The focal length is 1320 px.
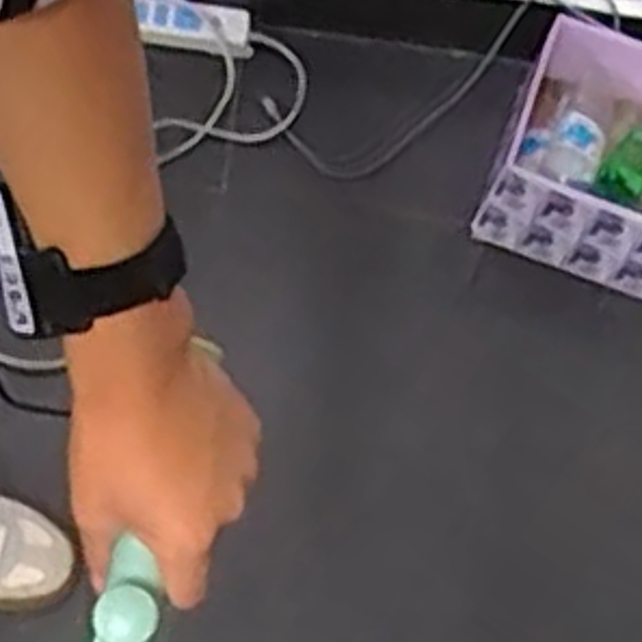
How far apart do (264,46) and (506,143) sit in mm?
330

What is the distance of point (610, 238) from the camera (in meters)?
1.44

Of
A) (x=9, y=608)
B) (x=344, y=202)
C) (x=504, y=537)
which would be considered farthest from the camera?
(x=344, y=202)

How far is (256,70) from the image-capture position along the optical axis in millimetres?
1604

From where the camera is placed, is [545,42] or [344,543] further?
[545,42]

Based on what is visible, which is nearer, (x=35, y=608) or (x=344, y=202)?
(x=35, y=608)

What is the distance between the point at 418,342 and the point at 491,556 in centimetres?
25.5

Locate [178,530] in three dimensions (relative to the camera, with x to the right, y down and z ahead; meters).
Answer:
(-0.058, 0.085, 0.546)

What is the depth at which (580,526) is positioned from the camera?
1461 mm

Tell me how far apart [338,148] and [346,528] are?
510mm

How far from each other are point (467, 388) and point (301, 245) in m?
0.25

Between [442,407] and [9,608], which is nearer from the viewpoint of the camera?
[9,608]

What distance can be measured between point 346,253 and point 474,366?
0.650 ft

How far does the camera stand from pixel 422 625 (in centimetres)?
137.7

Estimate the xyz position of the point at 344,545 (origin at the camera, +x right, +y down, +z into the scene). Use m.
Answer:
(0.025, 0.234, 1.404)

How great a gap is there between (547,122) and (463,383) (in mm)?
317

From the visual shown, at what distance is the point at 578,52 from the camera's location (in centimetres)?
153.7

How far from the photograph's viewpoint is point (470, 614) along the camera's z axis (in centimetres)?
139.3

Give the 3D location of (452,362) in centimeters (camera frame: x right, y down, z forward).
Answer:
(15.1, 4.6, 152.4)

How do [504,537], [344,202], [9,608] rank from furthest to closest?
[344,202] > [504,537] > [9,608]

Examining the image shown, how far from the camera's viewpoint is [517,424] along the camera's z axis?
1.50 metres

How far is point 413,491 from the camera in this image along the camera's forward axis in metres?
1.45

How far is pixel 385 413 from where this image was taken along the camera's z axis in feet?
4.84
